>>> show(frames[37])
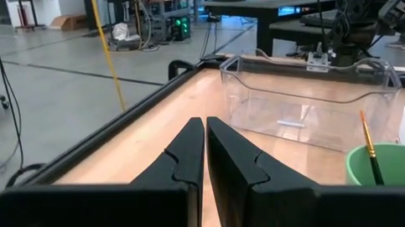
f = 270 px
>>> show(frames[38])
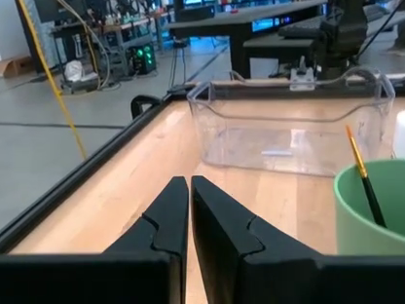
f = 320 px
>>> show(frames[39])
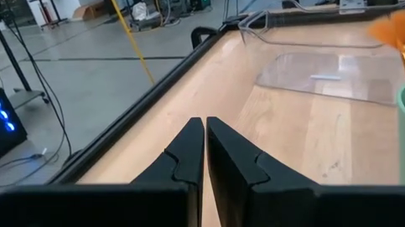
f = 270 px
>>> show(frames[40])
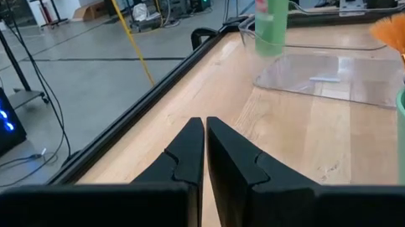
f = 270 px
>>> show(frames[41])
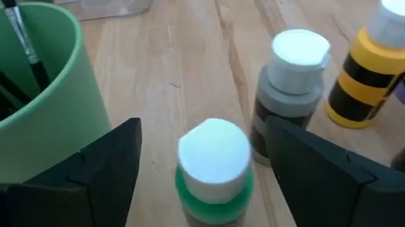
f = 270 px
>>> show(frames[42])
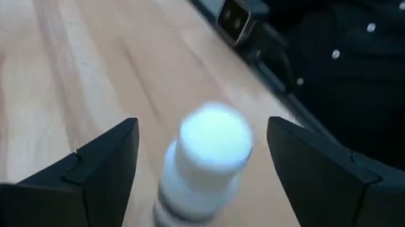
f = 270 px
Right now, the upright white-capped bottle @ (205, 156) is 1.7 centimeters from the gripper tips.
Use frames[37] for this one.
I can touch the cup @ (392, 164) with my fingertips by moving 15.4 centimeters right, 7.6 centimeters down and 7.4 centimeters forward.
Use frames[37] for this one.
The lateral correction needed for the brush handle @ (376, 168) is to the right.
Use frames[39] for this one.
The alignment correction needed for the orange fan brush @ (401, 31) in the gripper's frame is 13.2 centimeters right and 2.6 centimeters up.
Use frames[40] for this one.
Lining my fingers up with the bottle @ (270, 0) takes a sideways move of 12.6 centimeters right.
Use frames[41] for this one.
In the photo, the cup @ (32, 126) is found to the left of the gripper.
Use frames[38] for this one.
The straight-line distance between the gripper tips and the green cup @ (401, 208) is 18.0 centimeters.
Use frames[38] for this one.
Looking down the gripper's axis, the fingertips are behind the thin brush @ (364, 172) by 7.9 centimeters.
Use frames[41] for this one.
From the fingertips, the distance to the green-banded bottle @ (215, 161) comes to 1.5 centimeters.
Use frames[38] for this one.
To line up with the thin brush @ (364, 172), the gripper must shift right.
